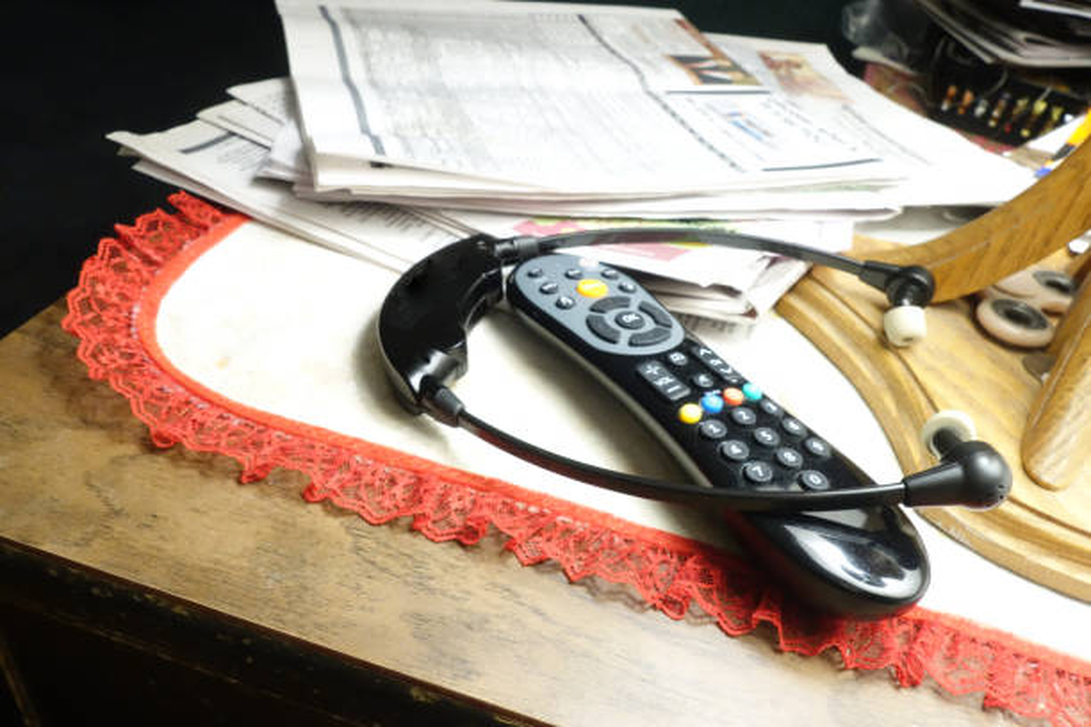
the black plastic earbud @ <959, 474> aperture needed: 2.4cm.
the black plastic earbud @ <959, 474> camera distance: 29.7cm.
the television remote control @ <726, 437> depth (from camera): 33.1cm.
